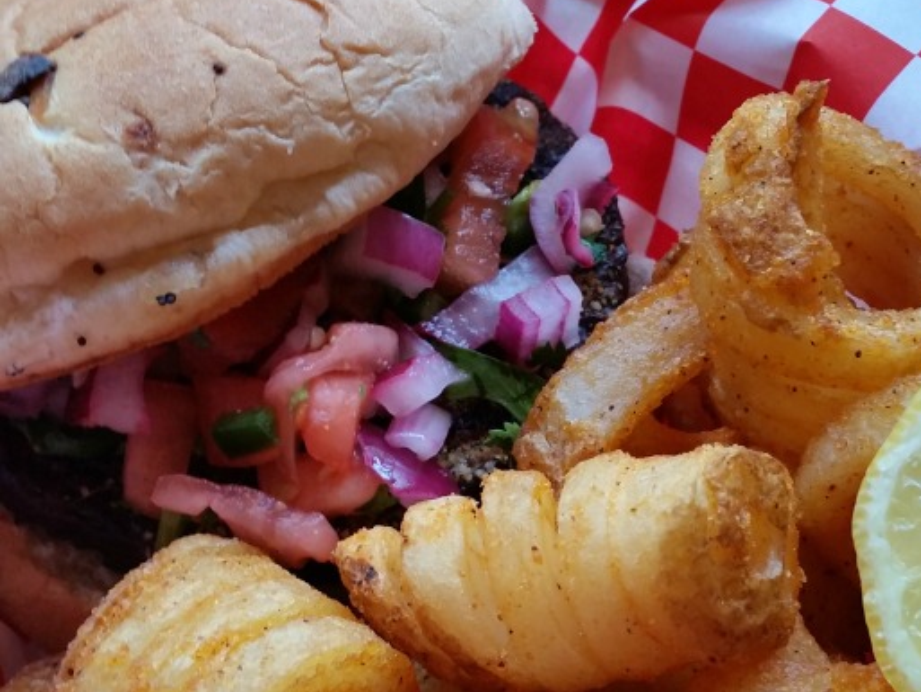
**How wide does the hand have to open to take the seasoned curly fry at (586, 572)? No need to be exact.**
1 in

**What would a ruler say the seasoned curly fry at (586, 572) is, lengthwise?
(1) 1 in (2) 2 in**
2

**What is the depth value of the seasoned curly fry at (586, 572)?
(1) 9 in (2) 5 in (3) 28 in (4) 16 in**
1

